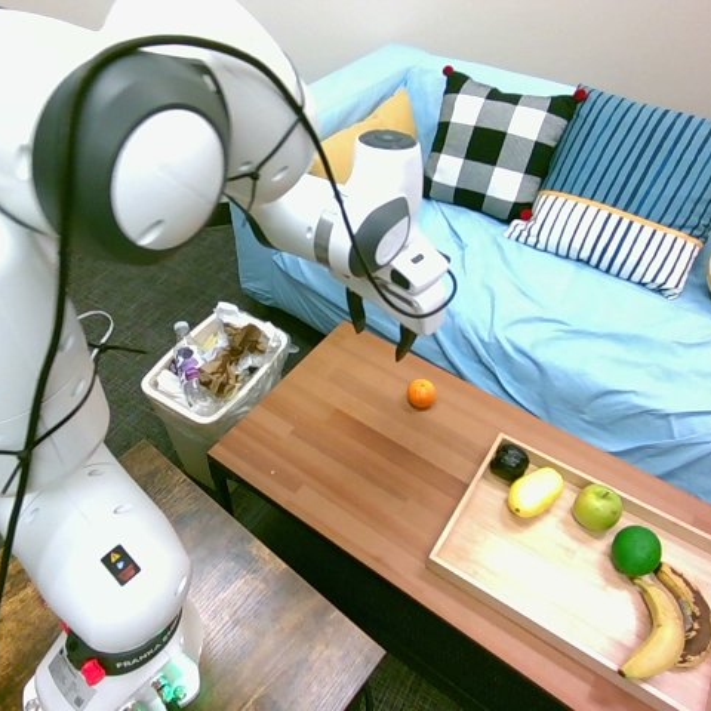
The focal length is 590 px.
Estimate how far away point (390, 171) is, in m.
0.656
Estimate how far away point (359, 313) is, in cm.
92.1
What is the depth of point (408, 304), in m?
0.790
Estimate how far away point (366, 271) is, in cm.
67.4
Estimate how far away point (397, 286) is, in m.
0.769
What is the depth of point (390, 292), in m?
0.808
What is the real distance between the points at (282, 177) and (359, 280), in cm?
40.6
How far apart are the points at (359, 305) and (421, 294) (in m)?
0.167
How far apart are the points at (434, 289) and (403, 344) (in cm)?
12.6
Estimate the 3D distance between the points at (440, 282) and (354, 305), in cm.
17.8
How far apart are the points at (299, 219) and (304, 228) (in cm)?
1.1
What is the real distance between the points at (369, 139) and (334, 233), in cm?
11.9
